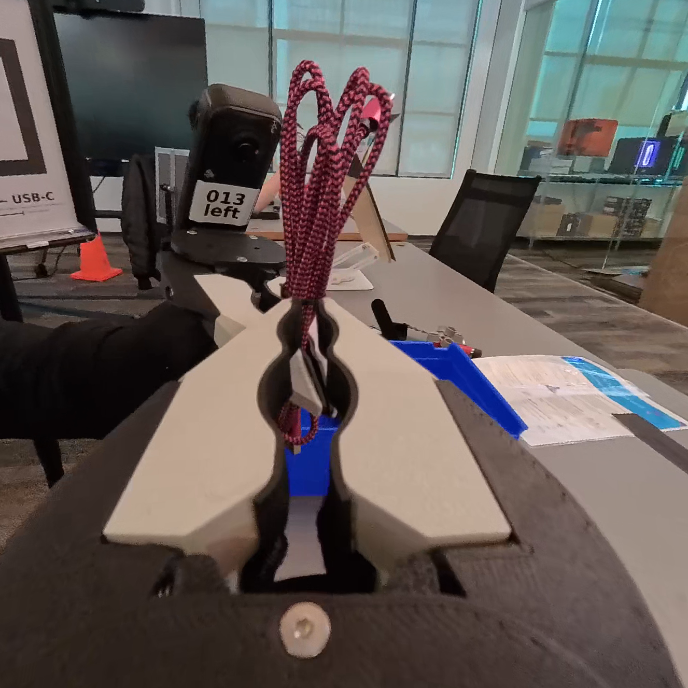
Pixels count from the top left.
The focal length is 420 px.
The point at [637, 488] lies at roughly 0.527 m from the camera.
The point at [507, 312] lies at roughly 1.123 m from the camera.
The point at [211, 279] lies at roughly 0.214 m from the camera.
